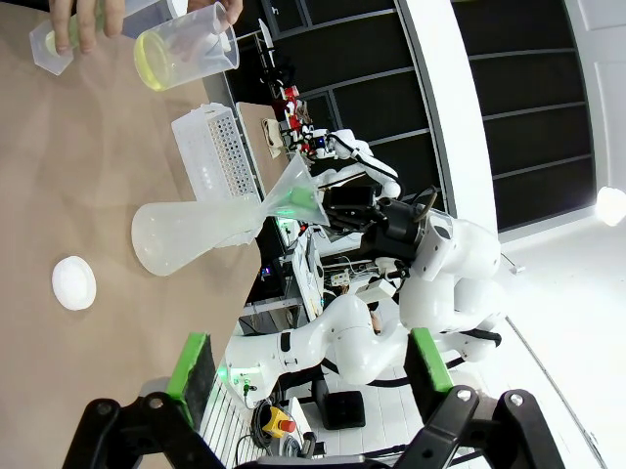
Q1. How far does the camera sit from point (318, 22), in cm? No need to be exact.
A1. 412 centimetres.

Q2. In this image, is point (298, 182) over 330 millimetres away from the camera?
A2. Yep.

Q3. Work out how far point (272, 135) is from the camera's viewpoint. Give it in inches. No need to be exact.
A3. 92 inches.

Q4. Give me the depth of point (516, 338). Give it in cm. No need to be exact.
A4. 316 centimetres.

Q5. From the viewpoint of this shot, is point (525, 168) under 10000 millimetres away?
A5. Yep.

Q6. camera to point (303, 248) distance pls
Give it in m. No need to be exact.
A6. 2.34 metres.

